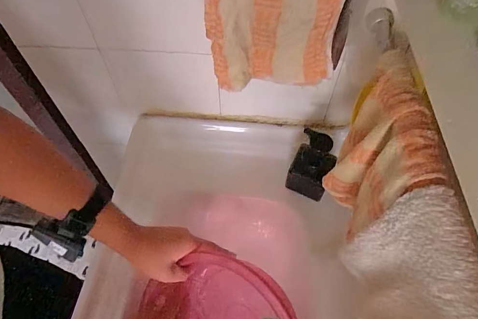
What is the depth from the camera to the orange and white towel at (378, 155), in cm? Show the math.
Opposite edges: (387, 50), (450, 186)
Real span parallel to the image plane ≈ 16.5 cm
Span in the image = √((450 − 387)² + (186 − 50)²) = 150 px
Focal length ≈ 330 px
Distance = focal length × real span ÷ span in the image = 330 × 16.5 ÷ 150 = 36.3 cm
